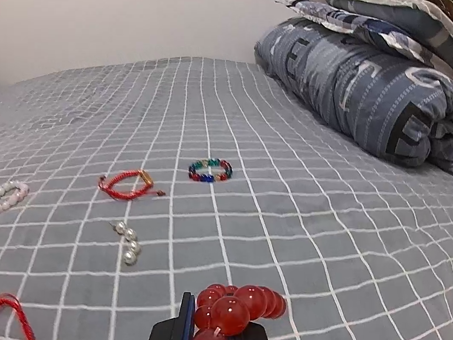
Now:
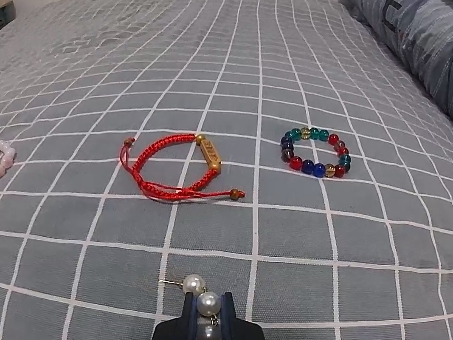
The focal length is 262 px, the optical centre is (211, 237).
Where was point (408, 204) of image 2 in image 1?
[272, 185]
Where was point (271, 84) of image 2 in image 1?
[187, 140]
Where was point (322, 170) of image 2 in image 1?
[212, 178]
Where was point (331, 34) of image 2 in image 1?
[244, 94]
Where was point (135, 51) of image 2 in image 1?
[97, 127]
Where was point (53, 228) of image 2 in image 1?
[63, 218]
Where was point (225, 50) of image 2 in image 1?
[159, 122]
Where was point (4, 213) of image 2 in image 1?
[29, 215]
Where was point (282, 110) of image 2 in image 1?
[192, 153]
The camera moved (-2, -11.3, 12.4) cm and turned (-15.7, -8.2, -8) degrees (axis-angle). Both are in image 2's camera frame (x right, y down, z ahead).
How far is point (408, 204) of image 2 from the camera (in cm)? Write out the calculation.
In image 1: (272, 185)
Lens distortion: too large to triangulate
Depth ≈ 16.9 cm
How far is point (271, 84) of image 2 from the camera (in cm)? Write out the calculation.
In image 1: (187, 140)
Lens distortion: too large to triangulate
Depth ≈ 26.7 cm
